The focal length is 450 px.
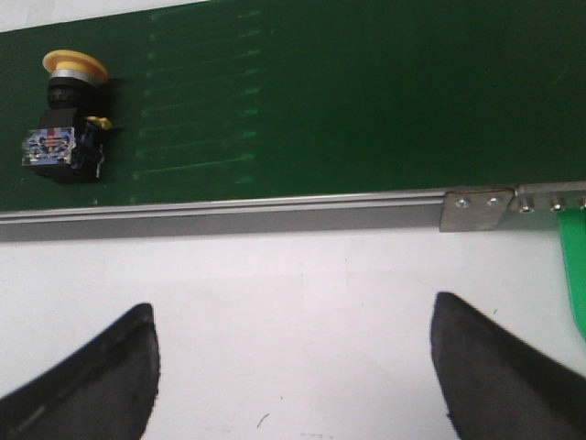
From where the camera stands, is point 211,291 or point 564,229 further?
point 211,291

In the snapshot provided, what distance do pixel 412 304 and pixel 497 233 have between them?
72mm

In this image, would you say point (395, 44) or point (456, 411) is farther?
point (395, 44)

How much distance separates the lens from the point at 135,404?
3.91 inches

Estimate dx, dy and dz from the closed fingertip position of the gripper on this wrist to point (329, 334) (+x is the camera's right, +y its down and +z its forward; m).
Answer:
(0.023, 0.050, 0.181)

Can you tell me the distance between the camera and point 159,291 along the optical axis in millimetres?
333

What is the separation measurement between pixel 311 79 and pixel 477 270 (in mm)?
160

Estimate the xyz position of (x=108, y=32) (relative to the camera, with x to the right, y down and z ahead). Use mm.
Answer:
(-132, -128, 330)

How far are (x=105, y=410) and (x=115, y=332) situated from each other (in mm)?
16

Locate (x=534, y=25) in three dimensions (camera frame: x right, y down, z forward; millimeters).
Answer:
(138, -104, 257)

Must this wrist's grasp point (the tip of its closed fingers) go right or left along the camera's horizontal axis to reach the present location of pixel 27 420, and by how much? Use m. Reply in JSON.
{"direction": "left", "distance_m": 0.042}

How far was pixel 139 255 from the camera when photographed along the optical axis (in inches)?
13.65

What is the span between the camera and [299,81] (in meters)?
0.281

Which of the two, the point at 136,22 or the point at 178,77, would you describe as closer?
the point at 178,77

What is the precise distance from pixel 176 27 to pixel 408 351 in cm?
26.8

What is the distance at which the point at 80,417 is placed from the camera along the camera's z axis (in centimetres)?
7.6

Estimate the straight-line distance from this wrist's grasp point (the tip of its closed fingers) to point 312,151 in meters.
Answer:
0.162

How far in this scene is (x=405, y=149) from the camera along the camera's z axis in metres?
0.251

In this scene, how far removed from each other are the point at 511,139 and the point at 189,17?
0.224m

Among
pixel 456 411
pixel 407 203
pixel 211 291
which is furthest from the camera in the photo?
pixel 211 291

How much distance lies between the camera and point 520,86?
247 mm

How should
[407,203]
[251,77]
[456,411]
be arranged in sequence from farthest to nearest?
[251,77] → [407,203] → [456,411]

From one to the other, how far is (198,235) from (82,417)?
26.7 cm

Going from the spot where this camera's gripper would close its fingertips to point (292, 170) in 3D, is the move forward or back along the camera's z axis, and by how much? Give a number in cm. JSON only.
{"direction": "forward", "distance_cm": 14.7}

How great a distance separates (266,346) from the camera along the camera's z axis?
0.304m

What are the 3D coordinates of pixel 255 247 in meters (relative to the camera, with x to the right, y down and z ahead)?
(-0.026, 0.028, 0.328)

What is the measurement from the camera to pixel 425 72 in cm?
26.3
